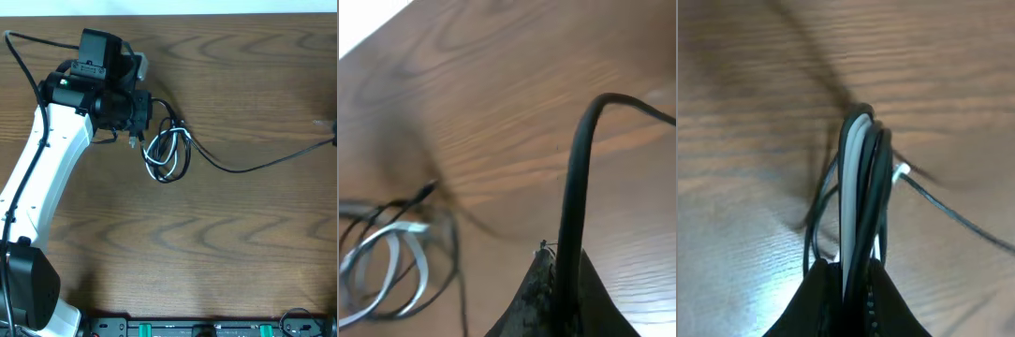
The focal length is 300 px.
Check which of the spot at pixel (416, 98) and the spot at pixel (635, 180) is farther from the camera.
spot at pixel (416, 98)

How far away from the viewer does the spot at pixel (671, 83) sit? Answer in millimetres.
277

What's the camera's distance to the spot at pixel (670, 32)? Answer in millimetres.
281

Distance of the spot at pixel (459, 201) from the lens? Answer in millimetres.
424

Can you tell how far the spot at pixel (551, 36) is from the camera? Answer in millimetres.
361

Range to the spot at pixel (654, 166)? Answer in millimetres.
282

